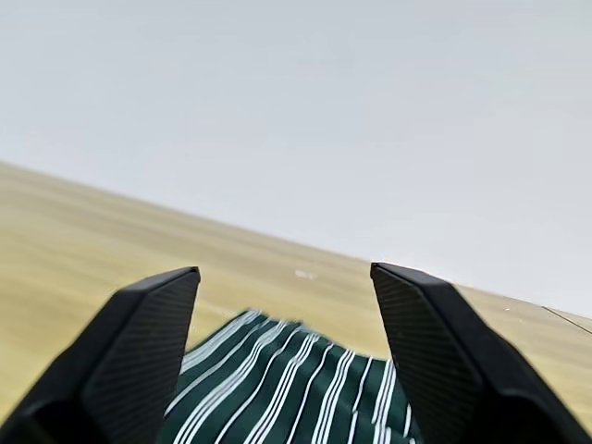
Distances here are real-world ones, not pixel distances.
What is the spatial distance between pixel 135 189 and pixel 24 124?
0.258 m

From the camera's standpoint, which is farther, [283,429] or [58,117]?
[58,117]

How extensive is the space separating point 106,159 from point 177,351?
60.8cm

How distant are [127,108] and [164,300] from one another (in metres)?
0.575

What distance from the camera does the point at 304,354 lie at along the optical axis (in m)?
0.261

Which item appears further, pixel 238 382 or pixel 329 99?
pixel 329 99

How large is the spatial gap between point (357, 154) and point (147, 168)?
400 mm

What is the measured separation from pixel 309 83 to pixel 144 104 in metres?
0.298

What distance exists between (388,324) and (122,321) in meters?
0.073

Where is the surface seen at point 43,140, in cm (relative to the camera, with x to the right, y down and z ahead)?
(-50.9, -19.5, 55.9)

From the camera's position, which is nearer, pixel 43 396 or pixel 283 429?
pixel 43 396

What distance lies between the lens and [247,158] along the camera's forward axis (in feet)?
1.679

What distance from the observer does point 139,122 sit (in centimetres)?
51.9

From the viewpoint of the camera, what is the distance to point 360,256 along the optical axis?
54.9cm

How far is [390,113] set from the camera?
452mm

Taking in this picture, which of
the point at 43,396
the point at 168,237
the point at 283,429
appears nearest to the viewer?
the point at 43,396

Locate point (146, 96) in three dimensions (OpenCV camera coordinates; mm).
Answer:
(-267, -250, 501)

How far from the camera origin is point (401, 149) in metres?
0.470

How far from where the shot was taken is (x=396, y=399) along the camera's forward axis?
0.228m

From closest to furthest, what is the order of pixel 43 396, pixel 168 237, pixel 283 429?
pixel 43 396
pixel 283 429
pixel 168 237

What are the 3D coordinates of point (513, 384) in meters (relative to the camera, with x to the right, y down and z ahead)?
(0.037, 0.025, 0.048)

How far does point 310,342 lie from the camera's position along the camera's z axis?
27.8 cm

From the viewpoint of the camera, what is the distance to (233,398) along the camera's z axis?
20.4 cm
